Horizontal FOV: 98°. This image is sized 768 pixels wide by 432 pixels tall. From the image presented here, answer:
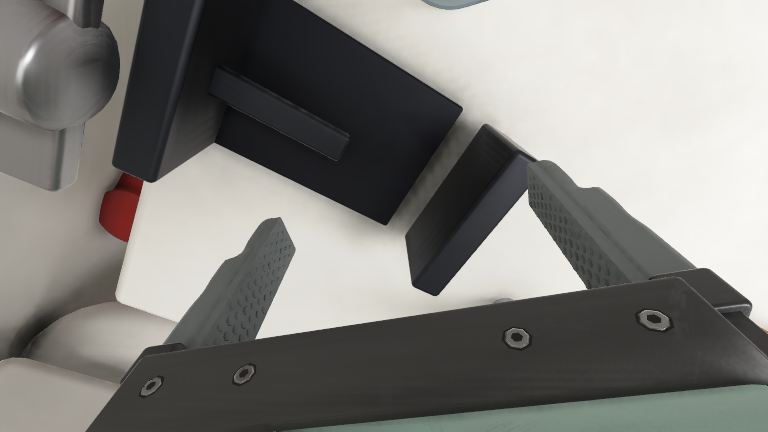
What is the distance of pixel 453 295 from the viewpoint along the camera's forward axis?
0.31 m

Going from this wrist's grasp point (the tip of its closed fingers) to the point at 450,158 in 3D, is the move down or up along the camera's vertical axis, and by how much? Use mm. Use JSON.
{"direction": "up", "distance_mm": 39}

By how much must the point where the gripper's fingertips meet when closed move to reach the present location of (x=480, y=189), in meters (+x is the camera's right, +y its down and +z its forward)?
(0.044, -0.012, 0.027)

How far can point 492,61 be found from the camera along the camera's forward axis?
213 millimetres

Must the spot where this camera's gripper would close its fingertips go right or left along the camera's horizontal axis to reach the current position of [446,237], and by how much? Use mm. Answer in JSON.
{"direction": "right", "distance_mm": 28}

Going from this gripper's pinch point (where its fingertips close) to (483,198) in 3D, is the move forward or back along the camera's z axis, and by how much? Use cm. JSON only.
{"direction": "forward", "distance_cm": 2.4}

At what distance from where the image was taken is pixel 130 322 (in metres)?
0.60

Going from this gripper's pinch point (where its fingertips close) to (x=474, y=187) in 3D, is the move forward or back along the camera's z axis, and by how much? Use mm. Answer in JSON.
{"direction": "forward", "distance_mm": 34}

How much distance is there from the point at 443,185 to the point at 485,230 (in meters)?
0.05

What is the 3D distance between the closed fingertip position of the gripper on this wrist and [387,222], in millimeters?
99

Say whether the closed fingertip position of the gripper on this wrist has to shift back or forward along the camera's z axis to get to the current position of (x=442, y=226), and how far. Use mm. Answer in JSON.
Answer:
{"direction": "forward", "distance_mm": 49}

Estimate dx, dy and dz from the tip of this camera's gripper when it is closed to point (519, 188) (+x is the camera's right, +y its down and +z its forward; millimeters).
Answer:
(63, -12, 21)

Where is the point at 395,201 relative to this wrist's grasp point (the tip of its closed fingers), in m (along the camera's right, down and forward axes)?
(0.001, -0.008, 0.090)

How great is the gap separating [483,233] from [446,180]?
0.06m

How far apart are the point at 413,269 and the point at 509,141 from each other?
0.308ft

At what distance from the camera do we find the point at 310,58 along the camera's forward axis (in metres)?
0.20

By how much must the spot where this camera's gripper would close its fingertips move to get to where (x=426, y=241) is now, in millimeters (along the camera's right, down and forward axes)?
(19, 19, 60)

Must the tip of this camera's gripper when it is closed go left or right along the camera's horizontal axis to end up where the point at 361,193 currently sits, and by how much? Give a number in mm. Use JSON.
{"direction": "left", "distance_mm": 24}

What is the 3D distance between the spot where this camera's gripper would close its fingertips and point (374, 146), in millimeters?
84

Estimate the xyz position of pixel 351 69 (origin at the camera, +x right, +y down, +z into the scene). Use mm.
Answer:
(-19, -88, 200)
